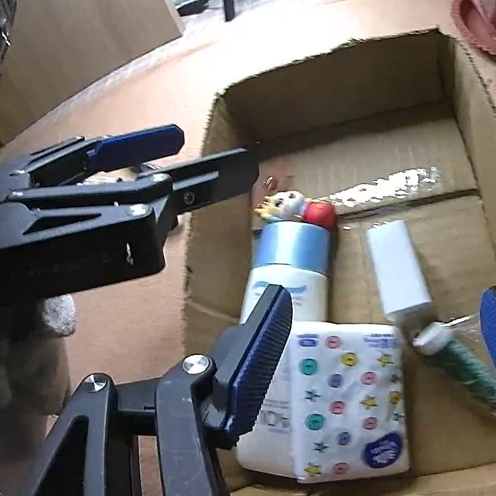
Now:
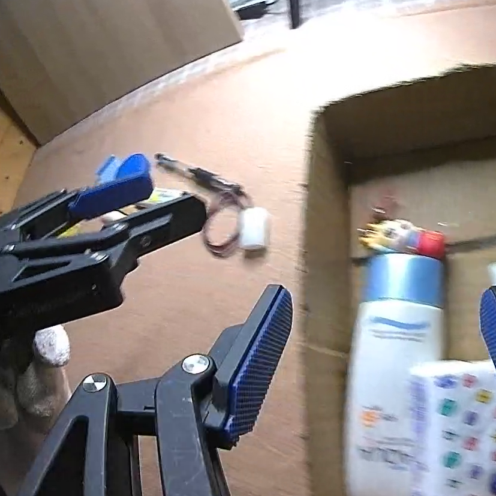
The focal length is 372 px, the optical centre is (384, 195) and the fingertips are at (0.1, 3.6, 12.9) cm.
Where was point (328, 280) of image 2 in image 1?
[218, 247]
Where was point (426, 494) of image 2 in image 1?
[296, 458]
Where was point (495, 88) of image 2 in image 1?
[388, 61]
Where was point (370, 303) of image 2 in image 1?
[258, 268]
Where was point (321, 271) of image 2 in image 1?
[211, 238]
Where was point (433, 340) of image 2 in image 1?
[313, 305]
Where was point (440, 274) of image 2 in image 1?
[328, 242]
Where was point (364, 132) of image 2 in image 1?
[266, 111]
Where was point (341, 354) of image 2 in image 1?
[231, 318]
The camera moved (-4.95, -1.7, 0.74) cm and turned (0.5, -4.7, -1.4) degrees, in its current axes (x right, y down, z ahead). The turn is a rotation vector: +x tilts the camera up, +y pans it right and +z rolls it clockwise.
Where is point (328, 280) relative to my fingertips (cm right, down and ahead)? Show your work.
Same point in image 1: (218, 247)
Lens distortion: too large to triangulate
Depth by eye ≈ 20.5 cm
Right of the camera ≈ -3.2 cm
Down from the camera ≈ 4.9 cm
From the fingertips = (right, down, depth) − fingertips = (-3.2, 4.9, 20.5) − (0.1, 3.6, 12.9) = (-3.3, 1.3, 7.6) cm
Between the fingers? no
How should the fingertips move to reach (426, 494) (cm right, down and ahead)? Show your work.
Same point in image 1: (296, 458)
Lens distortion: too large to triangulate
Depth by eye ≈ 12.4 cm
Right of the camera ≈ 1.9 cm
Down from the camera ≈ 13.3 cm
From the fingertips = (right, down, depth) − fingertips = (1.9, 13.3, 12.4) − (0.1, 3.6, 12.9) = (1.8, 9.7, -0.5) cm
Between the fingers? no
